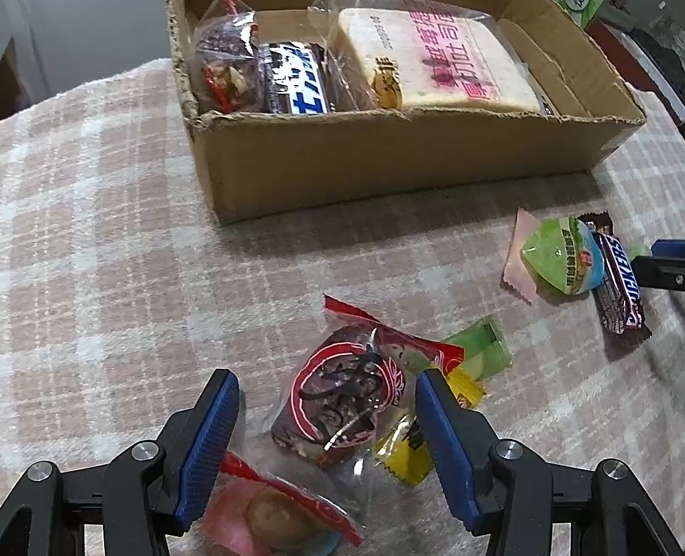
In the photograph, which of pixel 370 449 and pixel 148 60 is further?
pixel 148 60

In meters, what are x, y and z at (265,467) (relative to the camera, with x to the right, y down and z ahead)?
(-0.027, 0.068, 0.123)

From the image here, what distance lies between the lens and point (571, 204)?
204mm

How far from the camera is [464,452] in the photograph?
0.254 feet

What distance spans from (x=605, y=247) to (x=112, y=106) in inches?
11.05

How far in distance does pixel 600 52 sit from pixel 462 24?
0.367 ft

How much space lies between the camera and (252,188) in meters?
0.130

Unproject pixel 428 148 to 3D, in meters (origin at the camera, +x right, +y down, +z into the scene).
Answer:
(0.033, -0.049, 0.134)

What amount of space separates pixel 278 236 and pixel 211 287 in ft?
0.115

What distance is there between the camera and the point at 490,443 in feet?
0.263

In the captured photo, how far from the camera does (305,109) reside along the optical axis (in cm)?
14.7

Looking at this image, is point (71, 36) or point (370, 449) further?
point (71, 36)

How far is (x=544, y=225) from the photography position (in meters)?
0.170

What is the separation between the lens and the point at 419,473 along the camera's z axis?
130mm

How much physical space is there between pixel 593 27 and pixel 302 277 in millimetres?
911

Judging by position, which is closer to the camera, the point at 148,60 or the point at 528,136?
the point at 528,136

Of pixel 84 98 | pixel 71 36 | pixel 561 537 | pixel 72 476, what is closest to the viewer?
pixel 72 476

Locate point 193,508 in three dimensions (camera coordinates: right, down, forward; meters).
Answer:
(-0.032, 0.050, 0.066)

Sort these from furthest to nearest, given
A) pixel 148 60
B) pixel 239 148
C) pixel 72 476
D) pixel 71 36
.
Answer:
pixel 148 60 → pixel 71 36 → pixel 239 148 → pixel 72 476

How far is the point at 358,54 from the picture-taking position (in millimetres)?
149

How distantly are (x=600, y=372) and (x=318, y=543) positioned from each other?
163 millimetres

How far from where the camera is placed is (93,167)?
148mm

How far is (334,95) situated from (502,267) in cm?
11.4
